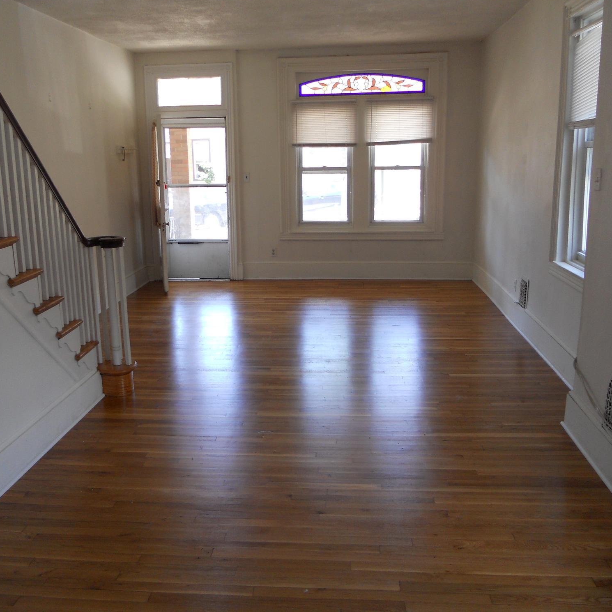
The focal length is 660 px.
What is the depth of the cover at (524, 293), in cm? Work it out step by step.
Edge pixels: (524, 278), (522, 307)
Actual span ~ 25.0 cm
Span in the image = sqrt((524 - 522)**2 + (307 - 278)**2) = 29 px
Distance from the camera = focal length * actual span / span in the image = 660 * 25.0 / 29 = 569.0 cm
